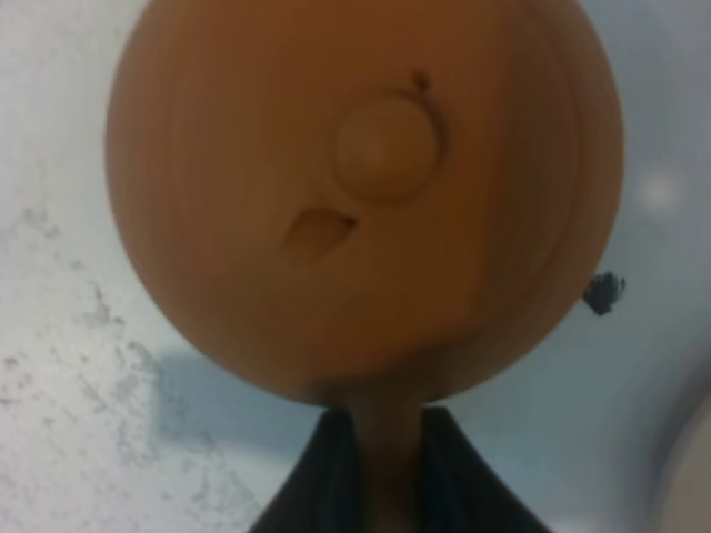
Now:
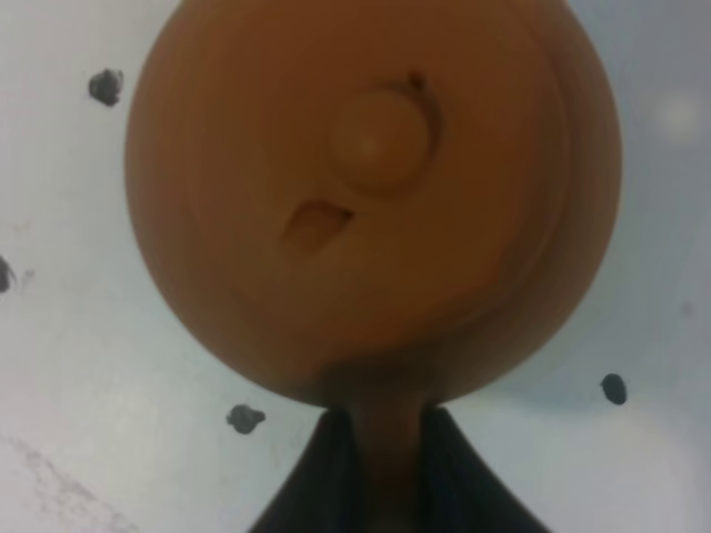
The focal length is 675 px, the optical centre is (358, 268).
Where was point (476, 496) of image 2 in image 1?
on the gripper
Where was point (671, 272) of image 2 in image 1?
out of view
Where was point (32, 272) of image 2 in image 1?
hidden
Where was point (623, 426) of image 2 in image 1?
out of view
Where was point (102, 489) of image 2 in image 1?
out of view
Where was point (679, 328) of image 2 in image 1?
out of view
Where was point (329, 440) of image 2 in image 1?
on the gripper
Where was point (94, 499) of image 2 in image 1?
out of view
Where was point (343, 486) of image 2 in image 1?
on the gripper
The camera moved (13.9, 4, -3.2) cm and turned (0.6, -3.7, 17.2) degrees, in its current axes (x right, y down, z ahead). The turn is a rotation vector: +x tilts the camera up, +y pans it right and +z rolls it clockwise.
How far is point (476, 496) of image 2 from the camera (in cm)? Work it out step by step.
Same point in image 1: it moves with the camera, so can't triangulate
Estimated depth ≈ 8.6 cm
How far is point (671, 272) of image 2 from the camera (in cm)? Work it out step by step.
Same point in image 1: out of view, so can't triangulate
Estimated depth ≈ 19.6 cm
